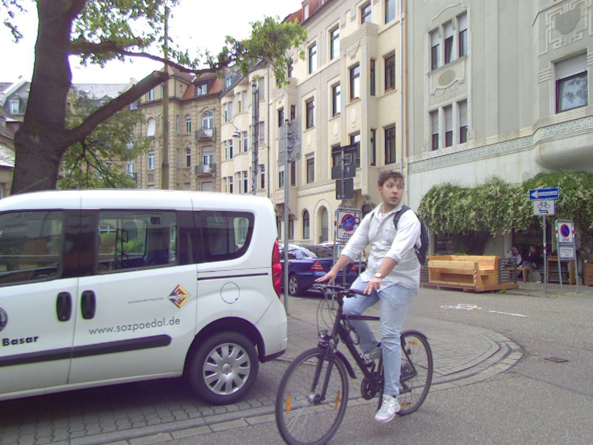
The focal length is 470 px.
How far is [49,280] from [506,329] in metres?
6.78

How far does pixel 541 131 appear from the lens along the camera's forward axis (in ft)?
52.7

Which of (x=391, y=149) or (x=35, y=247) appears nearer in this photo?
(x=35, y=247)

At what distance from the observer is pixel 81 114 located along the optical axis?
10.8m

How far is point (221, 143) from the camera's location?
46307 millimetres

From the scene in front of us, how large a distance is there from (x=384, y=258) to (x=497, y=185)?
15.2 m

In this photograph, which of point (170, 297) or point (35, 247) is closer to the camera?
point (35, 247)

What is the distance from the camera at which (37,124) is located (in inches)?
416

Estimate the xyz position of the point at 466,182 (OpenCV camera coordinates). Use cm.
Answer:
(714, -163, 1979)

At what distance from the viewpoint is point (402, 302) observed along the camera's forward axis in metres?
3.80

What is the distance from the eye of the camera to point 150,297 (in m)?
3.76

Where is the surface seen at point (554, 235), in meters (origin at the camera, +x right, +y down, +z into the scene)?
(7.50, 0.39, 13.71)

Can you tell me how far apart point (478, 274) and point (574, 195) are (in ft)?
12.0

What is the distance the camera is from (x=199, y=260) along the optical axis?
13.1ft

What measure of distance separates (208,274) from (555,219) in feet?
43.0

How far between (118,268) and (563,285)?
1455 cm

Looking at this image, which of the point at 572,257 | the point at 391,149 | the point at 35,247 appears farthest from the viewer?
the point at 391,149

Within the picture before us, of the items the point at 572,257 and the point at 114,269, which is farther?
the point at 572,257

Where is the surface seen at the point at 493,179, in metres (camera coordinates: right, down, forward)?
(7.68, -1.60, 18.39)

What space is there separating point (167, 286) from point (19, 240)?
1142 mm

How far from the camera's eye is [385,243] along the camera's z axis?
13.2 ft

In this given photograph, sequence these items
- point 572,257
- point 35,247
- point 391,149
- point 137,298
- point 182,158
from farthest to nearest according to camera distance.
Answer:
point 182,158, point 391,149, point 572,257, point 137,298, point 35,247

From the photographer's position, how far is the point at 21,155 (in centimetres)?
1040
